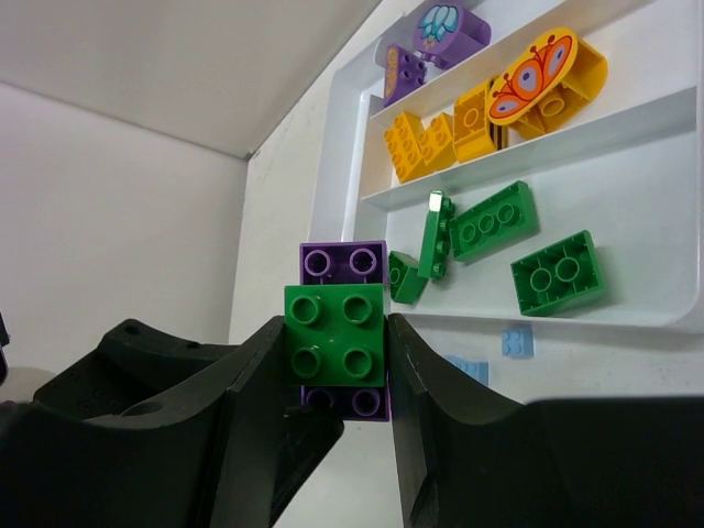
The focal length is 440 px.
camera-to-surface at (540, 485) distance - 3 centimetres
the tray near (342, 154) depth estimate - 49 centimetres
distance from camera to the surface at (531, 68) - 25 centimetres
camera depth of the surface at (551, 323) - 25 centimetres
measured depth of the surface at (372, 232) - 40 centimetres
point-to-point distance the surface at (540, 485)–the tray near (342, 154) - 48 centimetres
which farther the surface at (496, 164) vs the surface at (211, 482) - the surface at (496, 164)
Distance (the surface at (496, 164), the surface at (569, 312)) - 11 centimetres
